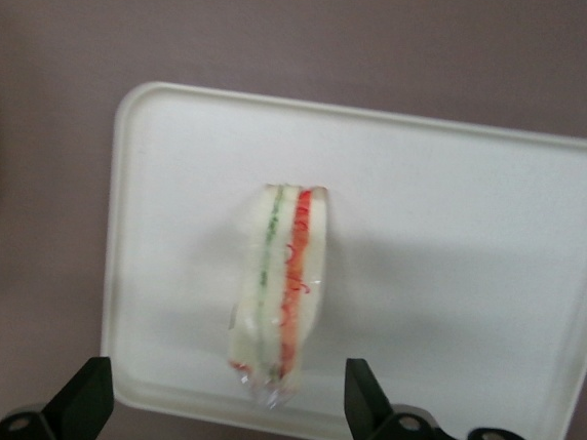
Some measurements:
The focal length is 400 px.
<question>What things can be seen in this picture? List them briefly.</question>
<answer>Wrapped sandwich, white tray, brownish surface, black gripper fingers</answer>
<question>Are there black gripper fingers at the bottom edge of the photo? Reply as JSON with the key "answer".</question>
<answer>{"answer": "yes"}</answer>
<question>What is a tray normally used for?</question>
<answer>A tray is normally used for holding or carrying items such as food.</answer>
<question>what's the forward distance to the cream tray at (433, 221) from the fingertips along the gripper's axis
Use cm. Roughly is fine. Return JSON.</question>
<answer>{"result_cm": 14}</answer>
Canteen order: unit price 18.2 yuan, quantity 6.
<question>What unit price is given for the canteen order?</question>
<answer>The unit price given is 18.2 yuan.</answer>
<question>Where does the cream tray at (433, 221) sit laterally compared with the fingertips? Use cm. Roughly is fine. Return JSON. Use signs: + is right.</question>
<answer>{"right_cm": 14}</answer>
